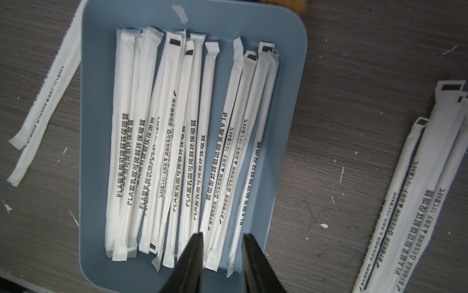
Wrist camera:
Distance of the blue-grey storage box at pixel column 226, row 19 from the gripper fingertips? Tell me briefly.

6.1 inches in a straight line.

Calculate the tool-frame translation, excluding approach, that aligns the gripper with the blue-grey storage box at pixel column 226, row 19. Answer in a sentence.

Move the gripper 0.1 inches left and 4.5 inches up.

